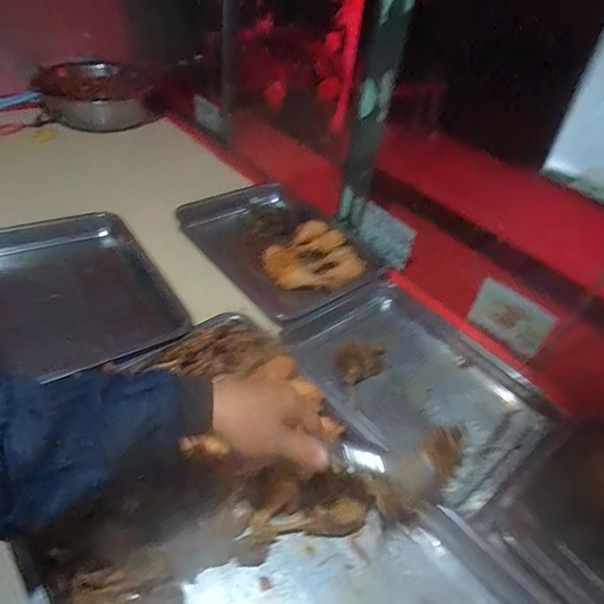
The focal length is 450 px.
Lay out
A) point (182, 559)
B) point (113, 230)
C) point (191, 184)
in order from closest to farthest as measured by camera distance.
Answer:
point (182, 559) < point (113, 230) < point (191, 184)

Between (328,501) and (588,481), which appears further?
(588,481)

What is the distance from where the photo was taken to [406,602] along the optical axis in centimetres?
49.1

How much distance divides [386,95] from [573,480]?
2.255ft

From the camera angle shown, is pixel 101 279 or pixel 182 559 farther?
pixel 101 279

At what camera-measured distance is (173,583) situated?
0.461 meters

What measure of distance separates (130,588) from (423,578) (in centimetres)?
31.6

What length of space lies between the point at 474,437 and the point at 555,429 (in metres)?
0.119

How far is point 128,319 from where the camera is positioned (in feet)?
2.800

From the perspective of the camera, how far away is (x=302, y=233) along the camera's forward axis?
3.140 feet

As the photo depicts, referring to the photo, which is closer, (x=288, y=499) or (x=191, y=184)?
(x=288, y=499)

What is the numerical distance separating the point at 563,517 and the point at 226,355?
1.587 ft

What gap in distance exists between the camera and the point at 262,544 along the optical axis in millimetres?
507

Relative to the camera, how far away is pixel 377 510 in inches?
21.76

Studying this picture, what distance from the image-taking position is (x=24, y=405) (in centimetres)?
33.2

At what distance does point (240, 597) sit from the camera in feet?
1.549

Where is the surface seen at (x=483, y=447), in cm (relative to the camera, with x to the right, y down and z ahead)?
(25.6, 20.5, 63.7)

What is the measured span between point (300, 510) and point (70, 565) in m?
0.246

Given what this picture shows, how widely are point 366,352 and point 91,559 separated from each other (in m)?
0.466

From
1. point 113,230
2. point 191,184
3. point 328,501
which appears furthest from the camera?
point 191,184

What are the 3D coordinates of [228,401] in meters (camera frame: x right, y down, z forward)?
(-0.064, 0.088, 0.394)

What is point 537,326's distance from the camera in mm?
742

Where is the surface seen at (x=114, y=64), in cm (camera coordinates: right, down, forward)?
(-58.1, -73.5, 137.3)
